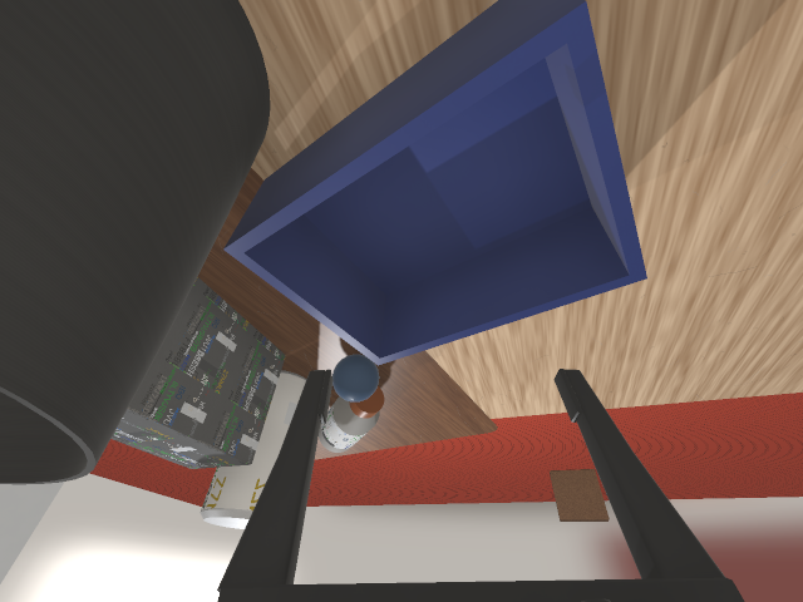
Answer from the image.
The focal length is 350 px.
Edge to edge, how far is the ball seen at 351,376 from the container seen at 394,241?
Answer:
About 67 millimeters.
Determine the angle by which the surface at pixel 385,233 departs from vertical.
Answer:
About 90°.
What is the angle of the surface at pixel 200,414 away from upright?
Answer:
About 0°.
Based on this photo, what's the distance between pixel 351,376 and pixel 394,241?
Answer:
About 127 millimeters.
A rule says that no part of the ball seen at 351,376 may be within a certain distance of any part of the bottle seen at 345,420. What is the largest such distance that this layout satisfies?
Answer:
About 5 millimeters.
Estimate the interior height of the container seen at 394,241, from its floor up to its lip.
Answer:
About 50 millimeters.
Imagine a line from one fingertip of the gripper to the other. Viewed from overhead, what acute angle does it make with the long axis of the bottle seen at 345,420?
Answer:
About 66°.
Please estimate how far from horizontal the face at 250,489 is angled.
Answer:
About 90°.
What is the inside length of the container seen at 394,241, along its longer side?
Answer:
About 131 millimeters.
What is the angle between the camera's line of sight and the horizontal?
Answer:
About 41°.
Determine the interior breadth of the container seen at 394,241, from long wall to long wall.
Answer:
About 96 millimeters.
